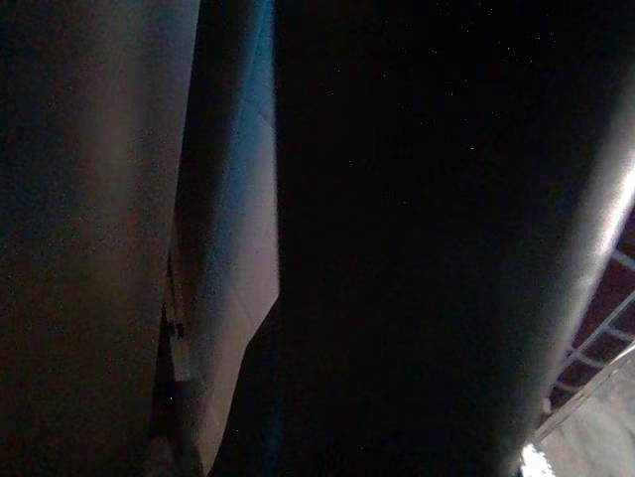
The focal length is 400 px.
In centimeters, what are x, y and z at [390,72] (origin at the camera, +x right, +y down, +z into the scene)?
(1.0, -2.2, 5.3)

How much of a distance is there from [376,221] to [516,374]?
0.106 ft

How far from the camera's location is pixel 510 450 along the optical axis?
64mm

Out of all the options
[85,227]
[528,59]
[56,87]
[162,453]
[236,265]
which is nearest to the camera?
[528,59]

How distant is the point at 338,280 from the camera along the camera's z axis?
0.061 metres

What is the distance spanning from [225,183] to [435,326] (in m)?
0.458

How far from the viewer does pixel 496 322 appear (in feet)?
0.201

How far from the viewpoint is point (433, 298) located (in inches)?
2.39

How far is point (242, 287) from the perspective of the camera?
19.30 inches

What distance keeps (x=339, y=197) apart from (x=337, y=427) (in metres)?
0.036

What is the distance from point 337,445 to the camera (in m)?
0.063

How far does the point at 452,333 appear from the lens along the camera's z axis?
2.41 inches

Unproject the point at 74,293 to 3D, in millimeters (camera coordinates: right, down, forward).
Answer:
(-236, 57, 400)

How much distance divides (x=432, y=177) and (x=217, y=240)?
1.633 ft

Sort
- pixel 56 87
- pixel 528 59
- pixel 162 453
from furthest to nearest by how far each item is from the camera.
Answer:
pixel 162 453, pixel 56 87, pixel 528 59

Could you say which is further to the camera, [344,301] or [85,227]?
[85,227]

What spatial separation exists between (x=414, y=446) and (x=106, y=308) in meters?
0.440

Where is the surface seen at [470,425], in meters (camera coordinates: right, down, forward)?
(0.025, 0.030, 0.064)

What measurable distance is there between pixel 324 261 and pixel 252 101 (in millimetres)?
394

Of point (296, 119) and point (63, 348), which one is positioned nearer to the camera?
point (296, 119)

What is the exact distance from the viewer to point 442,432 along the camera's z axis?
0.065 m

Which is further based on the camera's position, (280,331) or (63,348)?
(63,348)

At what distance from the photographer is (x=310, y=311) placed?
6.1cm
